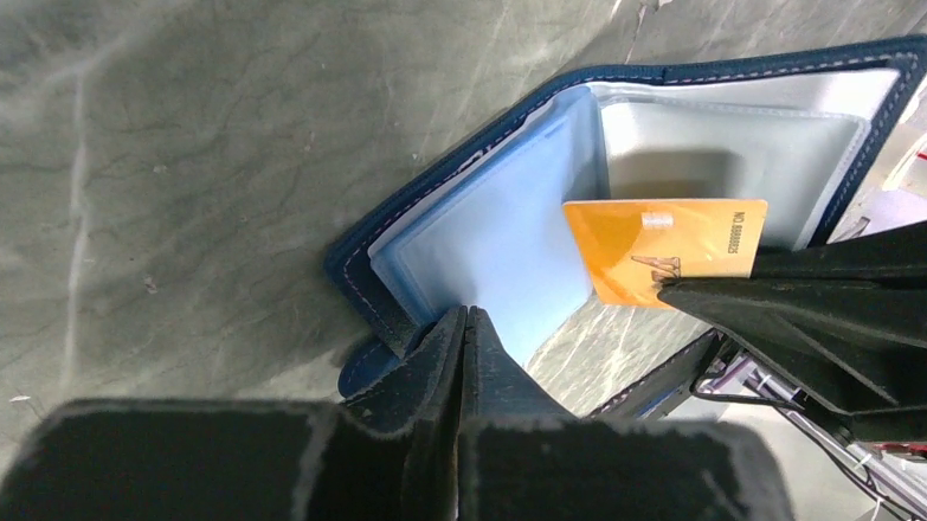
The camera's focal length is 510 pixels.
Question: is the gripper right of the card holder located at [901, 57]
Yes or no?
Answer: no

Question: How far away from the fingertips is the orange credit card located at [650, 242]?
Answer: Distance is 6.4 cm.

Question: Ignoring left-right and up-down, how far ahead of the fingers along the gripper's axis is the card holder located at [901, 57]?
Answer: 3.3 cm more.

